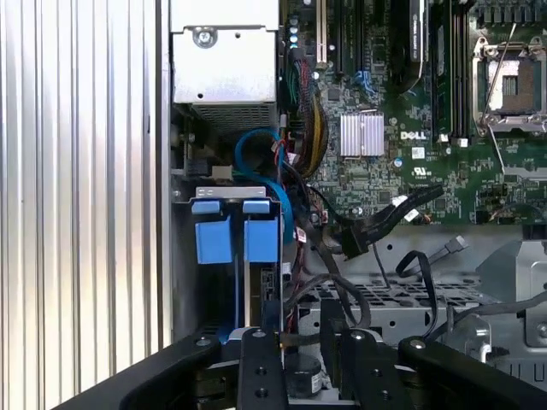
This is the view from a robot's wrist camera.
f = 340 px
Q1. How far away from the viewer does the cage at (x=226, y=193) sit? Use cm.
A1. 21.2

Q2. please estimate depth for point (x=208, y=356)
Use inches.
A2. 4.0

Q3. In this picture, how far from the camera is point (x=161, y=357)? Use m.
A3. 0.097

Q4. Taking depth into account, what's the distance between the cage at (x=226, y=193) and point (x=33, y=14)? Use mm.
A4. 350

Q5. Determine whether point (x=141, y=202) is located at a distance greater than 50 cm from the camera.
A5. No.

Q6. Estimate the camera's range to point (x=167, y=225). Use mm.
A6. 202

